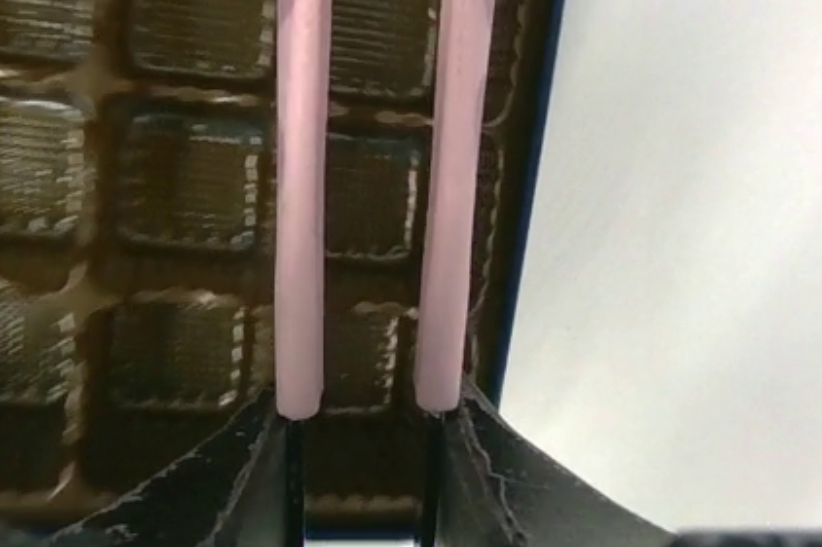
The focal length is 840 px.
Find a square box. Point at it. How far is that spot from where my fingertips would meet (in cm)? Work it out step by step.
Where the fingertips would meet: at (366, 378), depth ≈ 15.0 cm
Square box: at (193, 158), depth ≈ 17.6 cm
Forward = object depth - fingertip depth = 17.6 - 15.0 = 2.6 cm
Right of the fingertips ≈ -3.6 cm
Down from the fingertips ≈ -4.3 cm
Distance = √(forward² + right² + down²) = √(2.6² + (-3.6)² + (-4.3)²) = 6.2 cm
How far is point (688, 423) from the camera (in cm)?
26.9
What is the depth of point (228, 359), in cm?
18.5
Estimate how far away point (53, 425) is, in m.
0.18
